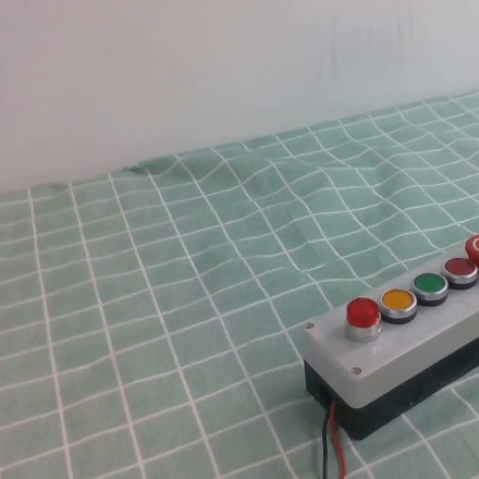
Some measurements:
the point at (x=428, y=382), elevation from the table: 17 mm
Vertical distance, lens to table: 408 mm
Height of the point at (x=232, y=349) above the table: 0 mm
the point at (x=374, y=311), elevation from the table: 85 mm
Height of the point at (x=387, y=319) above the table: 68 mm
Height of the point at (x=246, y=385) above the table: 0 mm
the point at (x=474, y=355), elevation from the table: 17 mm
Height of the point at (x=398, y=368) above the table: 52 mm
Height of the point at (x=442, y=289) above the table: 76 mm
